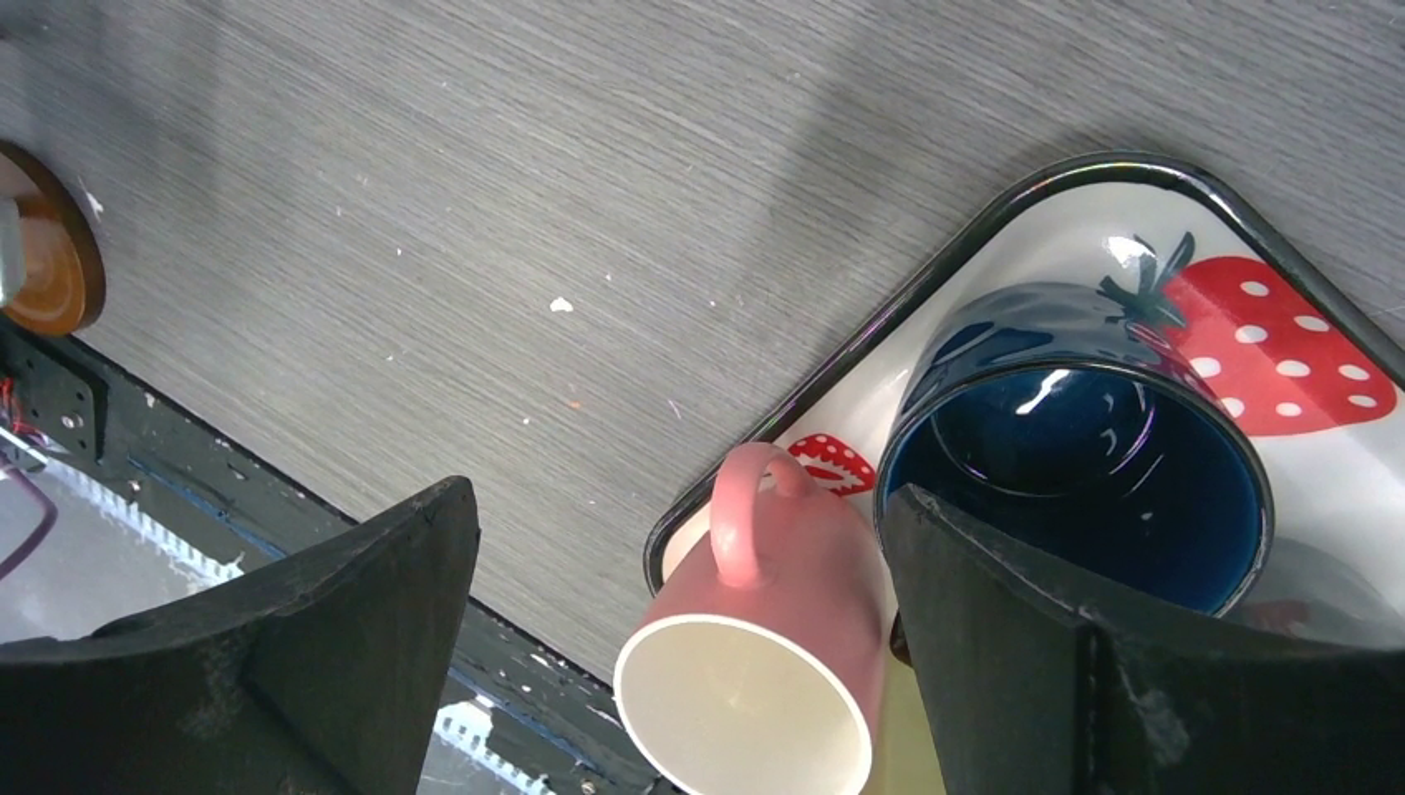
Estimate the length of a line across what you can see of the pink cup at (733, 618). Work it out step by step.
Actual size: about 7.5 cm
Opposite edges: (649, 610), (883, 634)
Size in pixels = sqrt((883 - 649)^2 + (634 - 610)^2) = 235 px
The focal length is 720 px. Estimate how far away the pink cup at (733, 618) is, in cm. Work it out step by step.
Distance = focal length * actual size / size in pixels = 720 * 7.5 / 235 = 23.0 cm
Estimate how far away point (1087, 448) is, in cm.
24.3
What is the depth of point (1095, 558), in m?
0.216
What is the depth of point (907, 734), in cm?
25.3
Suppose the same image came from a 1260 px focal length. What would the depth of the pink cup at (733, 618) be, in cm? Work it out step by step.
Distance = focal length * actual size / size in pixels = 1260 * 7.5 / 235 = 40.2 cm
